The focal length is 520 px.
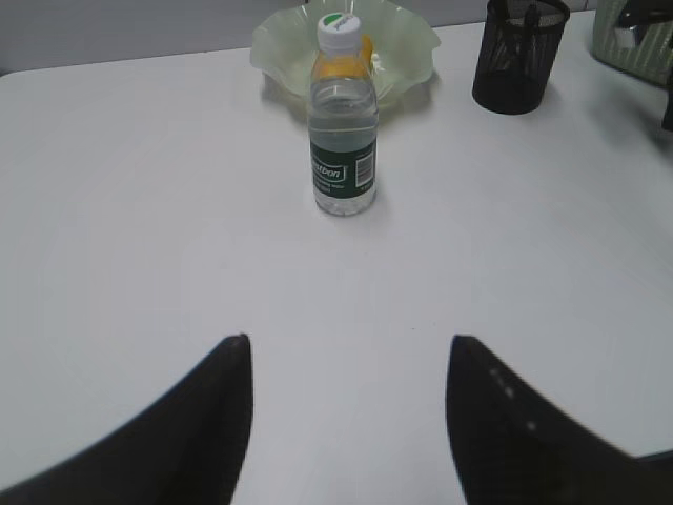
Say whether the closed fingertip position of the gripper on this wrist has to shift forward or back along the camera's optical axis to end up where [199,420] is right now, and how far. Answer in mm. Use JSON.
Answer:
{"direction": "back", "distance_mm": 37}

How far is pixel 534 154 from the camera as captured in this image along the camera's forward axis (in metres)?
0.533

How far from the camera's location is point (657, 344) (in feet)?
1.271

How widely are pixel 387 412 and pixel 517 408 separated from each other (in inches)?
11.24

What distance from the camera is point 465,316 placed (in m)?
0.405

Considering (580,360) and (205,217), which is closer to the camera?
(580,360)

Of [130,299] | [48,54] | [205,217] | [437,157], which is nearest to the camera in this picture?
[130,299]

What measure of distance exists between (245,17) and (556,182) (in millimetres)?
422

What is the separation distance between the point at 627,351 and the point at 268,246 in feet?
0.959

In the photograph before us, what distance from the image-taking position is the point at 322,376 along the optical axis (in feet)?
1.226

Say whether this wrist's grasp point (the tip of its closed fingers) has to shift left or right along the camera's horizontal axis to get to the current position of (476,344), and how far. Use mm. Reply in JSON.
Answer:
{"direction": "right", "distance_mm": 28}

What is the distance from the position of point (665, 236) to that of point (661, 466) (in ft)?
0.680

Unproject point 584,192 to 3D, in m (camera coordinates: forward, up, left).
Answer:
(0.495, 0.041, -0.235)

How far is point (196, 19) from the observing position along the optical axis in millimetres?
643

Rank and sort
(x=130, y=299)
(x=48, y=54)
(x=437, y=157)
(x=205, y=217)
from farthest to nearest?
1. (x=48, y=54)
2. (x=437, y=157)
3. (x=205, y=217)
4. (x=130, y=299)

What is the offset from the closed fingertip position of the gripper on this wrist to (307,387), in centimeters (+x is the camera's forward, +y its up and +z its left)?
(24.7, -7.7, 2.3)

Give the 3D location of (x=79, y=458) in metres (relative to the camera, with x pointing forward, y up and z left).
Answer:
(0.072, -0.031, 0.035)

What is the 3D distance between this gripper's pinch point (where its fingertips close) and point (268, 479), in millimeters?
246

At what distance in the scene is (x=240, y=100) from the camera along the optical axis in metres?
0.603

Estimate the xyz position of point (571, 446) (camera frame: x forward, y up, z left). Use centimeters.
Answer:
(7.5, -3.0, -3.4)

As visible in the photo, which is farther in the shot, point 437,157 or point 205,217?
point 437,157

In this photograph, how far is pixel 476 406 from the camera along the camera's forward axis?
0.097 meters

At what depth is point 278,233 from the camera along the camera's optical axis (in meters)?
0.466

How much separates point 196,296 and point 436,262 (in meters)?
0.202

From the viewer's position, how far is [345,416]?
1.163ft

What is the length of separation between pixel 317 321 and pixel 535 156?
0.292 metres

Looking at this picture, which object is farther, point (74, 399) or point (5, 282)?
point (5, 282)
